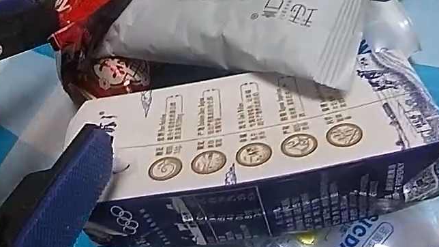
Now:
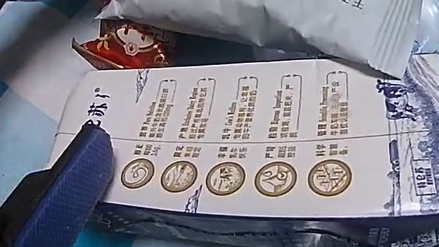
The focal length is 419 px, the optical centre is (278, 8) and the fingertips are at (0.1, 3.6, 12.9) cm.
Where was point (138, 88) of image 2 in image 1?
[143, 107]
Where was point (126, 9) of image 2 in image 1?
[115, 48]
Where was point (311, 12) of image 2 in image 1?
[263, 36]
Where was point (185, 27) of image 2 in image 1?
[163, 58]
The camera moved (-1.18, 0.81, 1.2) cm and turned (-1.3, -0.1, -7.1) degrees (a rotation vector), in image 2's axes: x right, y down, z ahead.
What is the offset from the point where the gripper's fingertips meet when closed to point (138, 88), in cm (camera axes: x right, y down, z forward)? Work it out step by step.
Match in image 1: (143, 107)
Lens distortion: too large to triangulate
Estimated depth ≈ 14.0 cm
Right of the camera ≈ -5.0 cm
Down from the camera ≈ 2.8 cm
Offset = (right, down, depth) - fingertips = (-5.0, 2.8, 14.0) - (0.1, 3.6, 12.9) = (-5.1, -0.8, 1.1) cm
Between the fingers? no
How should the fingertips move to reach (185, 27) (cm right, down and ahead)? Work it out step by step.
Match in image 1: (163, 58)
Lens distortion: too large to triangulate
Estimated depth ≈ 16.6 cm
Right of the camera = (x - centre x) * depth / focal length = (185 - 278) * 16.6 / 419 = -3.7 cm
Down from the camera = (y - centre y) * depth / focal length = (27 - 8) * 16.6 / 419 = 0.8 cm
Offset = (right, down, depth) - fingertips = (-3.7, 0.8, 16.6) - (0.1, 3.6, 12.9) = (-3.8, -2.8, 3.7) cm
Between the fingers? no
